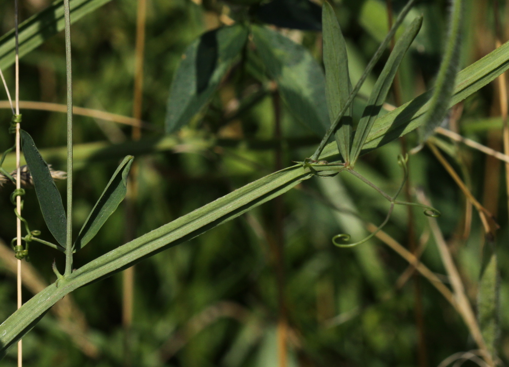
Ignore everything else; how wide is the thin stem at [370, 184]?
0.1 centimetres wide.
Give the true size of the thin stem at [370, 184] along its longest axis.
Looks like 1.5 centimetres.
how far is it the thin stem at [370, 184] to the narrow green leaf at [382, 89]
2.7 centimetres
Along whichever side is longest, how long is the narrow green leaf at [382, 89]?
About 4.4 centimetres.
